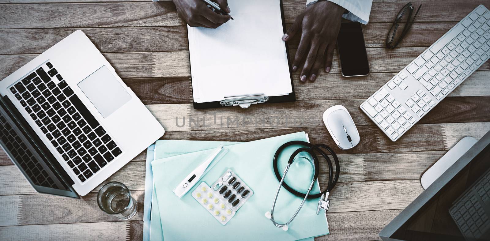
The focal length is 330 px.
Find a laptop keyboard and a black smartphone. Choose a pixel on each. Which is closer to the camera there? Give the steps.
Laptop keyboard: at (65, 122), depth ≈ 72.3 cm
Black smartphone: at (352, 50), depth ≈ 79.6 cm
Depths: 72.3 < 79.6
Answer: laptop keyboard
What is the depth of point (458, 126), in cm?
77.8
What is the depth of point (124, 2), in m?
0.793
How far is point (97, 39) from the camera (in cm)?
77.6
